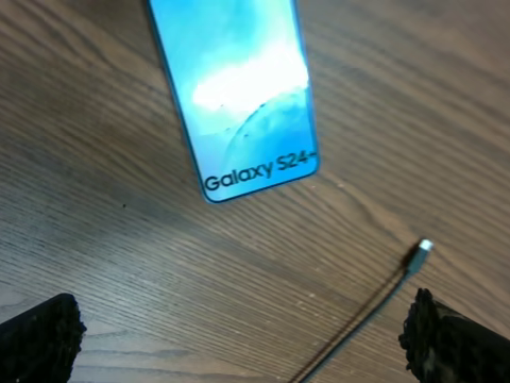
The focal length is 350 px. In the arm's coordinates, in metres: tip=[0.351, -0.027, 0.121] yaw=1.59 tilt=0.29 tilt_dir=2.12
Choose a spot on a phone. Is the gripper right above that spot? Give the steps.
Phone: at (231, 42)
Where the gripper would land: (197, 189)
Offset right in the picture ≈ 0.020 m
Offset up in the picture ≈ 0.081 m
Picture right, in the arm's axes = (cos(yaw), sin(yaw)) = (cos(1.59), sin(1.59)) = (-0.019, 1.000)
Picture up, in the arm's axes = (-sin(yaw), cos(yaw)) = (-1.000, -0.019)
Move = offset right * picture right + offset up * picture up = 0.020 * (-0.019, 1.000) + 0.081 * (-1.000, -0.019) = (-0.081, 0.018) m
New position = tip + move = (0.351, -0.027) + (-0.081, 0.018) = (0.270, -0.009) m
Length of the move = sqrt((-0.081)^2 + 0.018^2) = 0.083 m
Lined up (within 0.02 m)? 0.083 >= 0.02, so no
